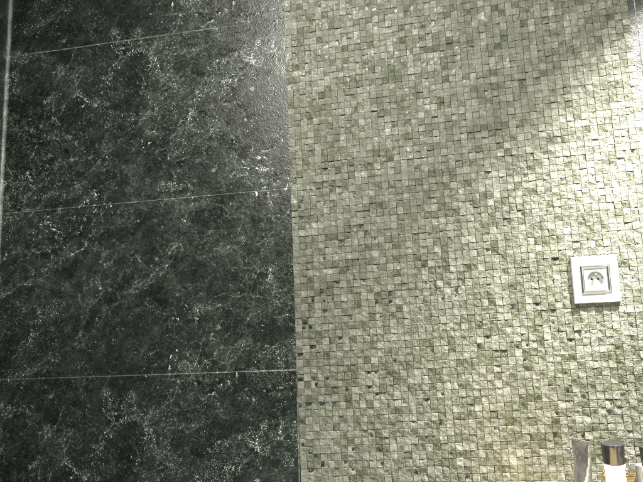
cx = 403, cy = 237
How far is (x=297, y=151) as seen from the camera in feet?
5.59

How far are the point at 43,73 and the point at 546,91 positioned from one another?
1.70 meters

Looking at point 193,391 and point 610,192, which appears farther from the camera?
point 193,391

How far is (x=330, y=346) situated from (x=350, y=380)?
11 cm

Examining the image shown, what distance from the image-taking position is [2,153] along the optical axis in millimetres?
1887

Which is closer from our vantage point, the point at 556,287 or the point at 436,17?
the point at 556,287

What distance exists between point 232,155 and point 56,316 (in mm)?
779

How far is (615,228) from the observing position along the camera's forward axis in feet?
4.97

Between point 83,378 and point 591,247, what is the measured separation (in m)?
1.60

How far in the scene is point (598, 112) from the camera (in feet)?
5.14

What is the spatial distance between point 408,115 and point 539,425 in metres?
0.96

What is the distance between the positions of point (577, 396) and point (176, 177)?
1.38 m

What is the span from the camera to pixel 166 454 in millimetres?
1654

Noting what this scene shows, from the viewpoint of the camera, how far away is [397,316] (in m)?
1.59

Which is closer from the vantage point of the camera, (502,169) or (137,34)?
(502,169)

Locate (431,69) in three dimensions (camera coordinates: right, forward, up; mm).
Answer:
(85, 1665, 509)

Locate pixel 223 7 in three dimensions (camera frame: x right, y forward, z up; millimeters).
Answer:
(-594, 1815, 758)

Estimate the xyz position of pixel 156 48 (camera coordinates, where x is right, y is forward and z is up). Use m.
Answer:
(-0.83, 1.84, 0.63)

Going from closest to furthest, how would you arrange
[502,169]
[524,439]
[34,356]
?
[524,439] → [502,169] → [34,356]

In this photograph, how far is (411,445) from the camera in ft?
5.04

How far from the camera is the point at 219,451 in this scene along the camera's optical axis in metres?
1.63

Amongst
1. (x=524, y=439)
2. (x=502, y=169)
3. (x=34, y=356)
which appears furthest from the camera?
(x=34, y=356)

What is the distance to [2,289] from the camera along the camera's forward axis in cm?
182
